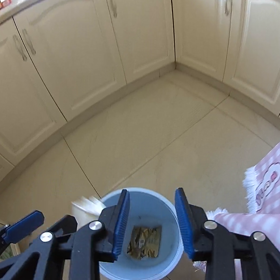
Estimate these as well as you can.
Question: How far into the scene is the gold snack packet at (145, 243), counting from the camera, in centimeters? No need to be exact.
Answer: 49

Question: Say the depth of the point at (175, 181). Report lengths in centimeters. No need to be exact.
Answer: 66

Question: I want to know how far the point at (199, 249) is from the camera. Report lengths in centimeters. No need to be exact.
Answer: 6

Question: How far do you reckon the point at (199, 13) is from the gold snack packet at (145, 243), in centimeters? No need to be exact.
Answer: 114

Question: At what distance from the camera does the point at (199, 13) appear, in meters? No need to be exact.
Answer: 0.70

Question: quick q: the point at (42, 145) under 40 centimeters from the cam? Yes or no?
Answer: No

